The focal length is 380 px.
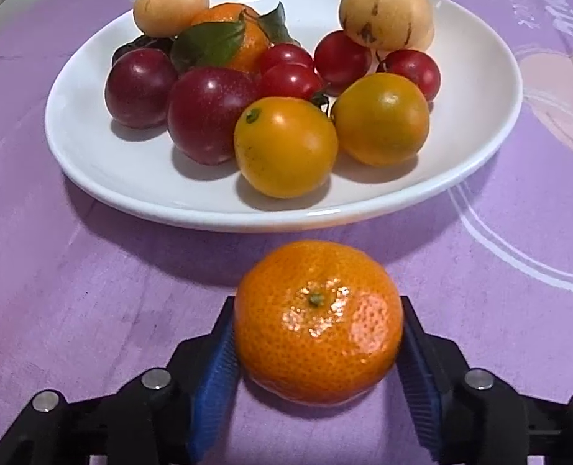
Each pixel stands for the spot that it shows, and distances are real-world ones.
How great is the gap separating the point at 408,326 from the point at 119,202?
9.6 centimetres

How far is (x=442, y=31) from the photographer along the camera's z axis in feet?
0.68

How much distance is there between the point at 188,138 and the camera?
14.6 centimetres

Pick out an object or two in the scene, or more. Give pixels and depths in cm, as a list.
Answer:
- mandarin (317,321): 9.1 cm

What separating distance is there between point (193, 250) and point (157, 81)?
82mm

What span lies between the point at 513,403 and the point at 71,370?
14.2cm

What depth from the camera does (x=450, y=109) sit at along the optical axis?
17.5 centimetres

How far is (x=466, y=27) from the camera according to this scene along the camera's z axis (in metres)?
0.19

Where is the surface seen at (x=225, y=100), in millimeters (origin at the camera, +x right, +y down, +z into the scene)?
(-24, -50, 138)

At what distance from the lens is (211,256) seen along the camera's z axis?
14.7 cm

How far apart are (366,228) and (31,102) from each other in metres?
0.27

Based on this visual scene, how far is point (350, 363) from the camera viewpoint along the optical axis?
0.294ft

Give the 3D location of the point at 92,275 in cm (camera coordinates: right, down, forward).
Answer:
(-8.2, 1.9, 14.5)

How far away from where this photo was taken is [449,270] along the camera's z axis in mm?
137

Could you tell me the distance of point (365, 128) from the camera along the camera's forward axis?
133 millimetres

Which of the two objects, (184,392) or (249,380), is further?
(249,380)

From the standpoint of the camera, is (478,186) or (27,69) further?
(27,69)

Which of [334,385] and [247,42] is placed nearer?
[334,385]
